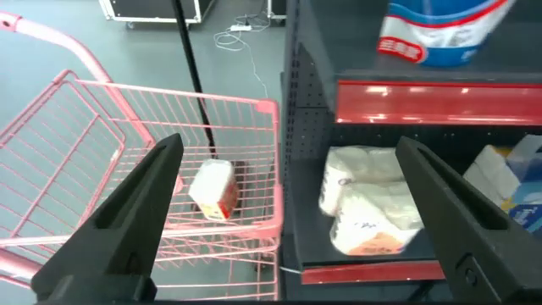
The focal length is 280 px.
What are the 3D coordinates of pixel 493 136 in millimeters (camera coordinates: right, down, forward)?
(522, -49, 629)

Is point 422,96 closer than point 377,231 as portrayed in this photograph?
Yes

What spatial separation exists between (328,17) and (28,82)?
2.38m

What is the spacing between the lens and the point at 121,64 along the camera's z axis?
6.852 feet

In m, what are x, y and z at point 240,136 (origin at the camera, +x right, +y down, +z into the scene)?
(-0.152, -0.117, 1.540)

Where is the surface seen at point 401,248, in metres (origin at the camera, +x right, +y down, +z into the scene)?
(0.264, 0.178, 0.540)

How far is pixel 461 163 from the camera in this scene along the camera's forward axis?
689mm

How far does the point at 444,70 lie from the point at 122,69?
224.8cm

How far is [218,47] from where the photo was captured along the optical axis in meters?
2.19

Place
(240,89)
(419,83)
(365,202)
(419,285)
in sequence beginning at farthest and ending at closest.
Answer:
(240,89), (419,285), (365,202), (419,83)

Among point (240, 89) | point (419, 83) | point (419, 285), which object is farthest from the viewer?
point (240, 89)

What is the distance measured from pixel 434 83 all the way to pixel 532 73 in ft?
0.31

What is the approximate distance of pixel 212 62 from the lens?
2074 millimetres

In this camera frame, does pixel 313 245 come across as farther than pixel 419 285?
No

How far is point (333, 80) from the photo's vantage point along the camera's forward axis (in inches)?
11.43

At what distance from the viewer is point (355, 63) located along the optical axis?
0.30 meters

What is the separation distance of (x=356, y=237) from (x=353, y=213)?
0.06m

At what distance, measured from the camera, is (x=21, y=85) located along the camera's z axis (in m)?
1.93

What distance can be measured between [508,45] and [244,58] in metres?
1.95

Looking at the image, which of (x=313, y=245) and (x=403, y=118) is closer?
(x=403, y=118)

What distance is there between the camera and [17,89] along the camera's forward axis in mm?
1898

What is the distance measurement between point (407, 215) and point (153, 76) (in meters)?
1.98

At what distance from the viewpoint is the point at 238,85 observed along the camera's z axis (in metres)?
1.90
